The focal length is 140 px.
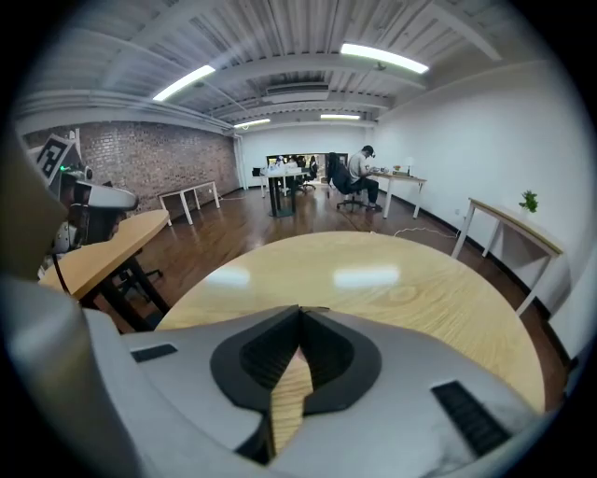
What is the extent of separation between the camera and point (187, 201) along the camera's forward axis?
9.839 feet

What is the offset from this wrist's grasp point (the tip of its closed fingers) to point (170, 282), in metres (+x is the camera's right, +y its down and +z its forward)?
(-1.286, 0.396, 1.000)

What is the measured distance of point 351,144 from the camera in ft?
15.473

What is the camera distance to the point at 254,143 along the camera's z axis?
4.908m

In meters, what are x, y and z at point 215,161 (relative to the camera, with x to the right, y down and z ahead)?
(-2.771, -2.574, 4.032)

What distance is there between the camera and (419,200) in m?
2.027

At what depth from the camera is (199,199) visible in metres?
3.453

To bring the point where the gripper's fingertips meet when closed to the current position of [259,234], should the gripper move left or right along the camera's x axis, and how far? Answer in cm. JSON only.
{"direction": "left", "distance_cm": 52.4}

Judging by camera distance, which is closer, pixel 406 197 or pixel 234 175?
pixel 406 197

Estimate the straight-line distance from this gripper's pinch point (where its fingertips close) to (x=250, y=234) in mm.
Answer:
1930

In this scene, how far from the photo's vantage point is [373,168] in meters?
2.461

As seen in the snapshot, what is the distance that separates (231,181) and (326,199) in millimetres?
4000

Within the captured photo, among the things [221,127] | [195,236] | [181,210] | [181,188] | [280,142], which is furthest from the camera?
[280,142]

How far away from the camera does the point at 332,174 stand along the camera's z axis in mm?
2212

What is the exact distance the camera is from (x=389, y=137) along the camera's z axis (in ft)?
10.259

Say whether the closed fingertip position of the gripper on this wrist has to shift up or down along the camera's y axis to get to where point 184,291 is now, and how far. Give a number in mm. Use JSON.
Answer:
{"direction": "down", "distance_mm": 430}

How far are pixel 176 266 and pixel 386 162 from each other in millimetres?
5266

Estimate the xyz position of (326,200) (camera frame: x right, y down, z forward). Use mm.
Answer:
(652, -896, 3292)

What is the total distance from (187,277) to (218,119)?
4.890 meters

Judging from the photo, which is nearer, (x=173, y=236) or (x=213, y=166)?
(x=173, y=236)

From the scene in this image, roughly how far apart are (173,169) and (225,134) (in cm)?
283.7

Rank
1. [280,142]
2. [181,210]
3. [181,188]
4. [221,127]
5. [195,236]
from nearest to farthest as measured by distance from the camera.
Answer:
[195,236], [181,188], [181,210], [221,127], [280,142]

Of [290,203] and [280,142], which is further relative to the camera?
[280,142]

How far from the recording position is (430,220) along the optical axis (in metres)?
2.040

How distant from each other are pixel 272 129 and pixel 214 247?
5218mm

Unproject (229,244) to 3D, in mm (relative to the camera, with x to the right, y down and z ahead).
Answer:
(-878, 81, 1710)

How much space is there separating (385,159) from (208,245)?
4.911 metres
